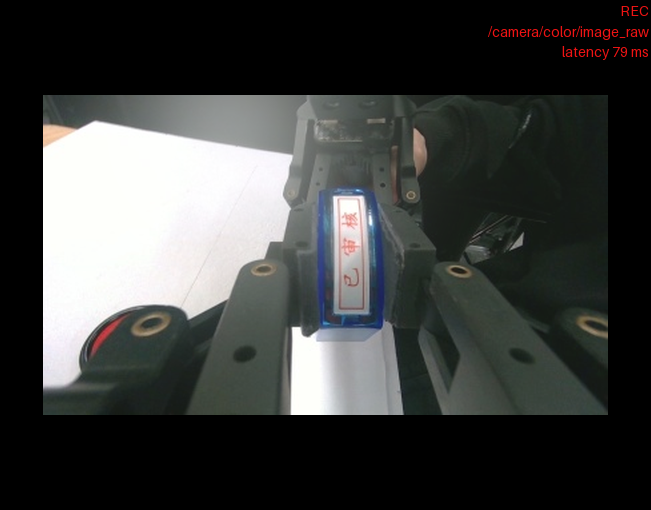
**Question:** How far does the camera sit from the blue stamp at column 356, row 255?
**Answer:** around 86 millimetres

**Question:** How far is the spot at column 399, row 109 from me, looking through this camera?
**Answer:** around 177 millimetres

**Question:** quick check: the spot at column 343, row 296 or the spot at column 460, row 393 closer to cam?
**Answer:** the spot at column 460, row 393

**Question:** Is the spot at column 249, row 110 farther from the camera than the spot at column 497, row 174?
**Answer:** yes

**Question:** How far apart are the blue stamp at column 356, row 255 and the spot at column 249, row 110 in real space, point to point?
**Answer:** around 770 millimetres

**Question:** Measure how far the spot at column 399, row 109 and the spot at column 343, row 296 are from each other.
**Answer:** around 141 millimetres

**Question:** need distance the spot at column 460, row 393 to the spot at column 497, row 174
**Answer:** around 326 millimetres

